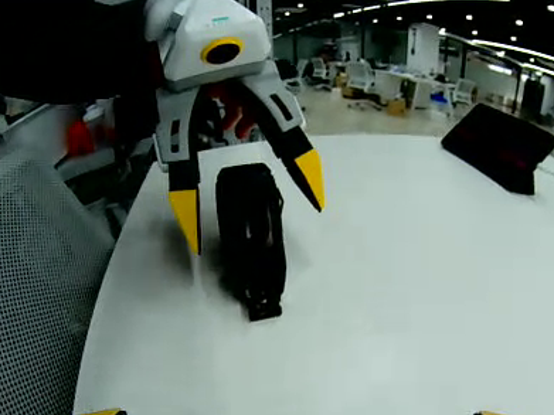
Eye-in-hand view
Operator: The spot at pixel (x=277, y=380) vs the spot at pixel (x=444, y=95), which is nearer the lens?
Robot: the spot at pixel (x=277, y=380)
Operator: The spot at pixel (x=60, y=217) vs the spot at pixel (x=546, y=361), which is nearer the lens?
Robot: the spot at pixel (x=546, y=361)
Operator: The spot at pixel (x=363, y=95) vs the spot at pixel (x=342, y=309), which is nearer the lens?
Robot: the spot at pixel (x=342, y=309)
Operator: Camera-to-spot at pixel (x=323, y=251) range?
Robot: 263mm
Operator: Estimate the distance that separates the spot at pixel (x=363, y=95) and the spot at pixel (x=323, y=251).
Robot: 4057mm
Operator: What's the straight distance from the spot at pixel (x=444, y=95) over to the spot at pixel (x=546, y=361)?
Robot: 4560mm
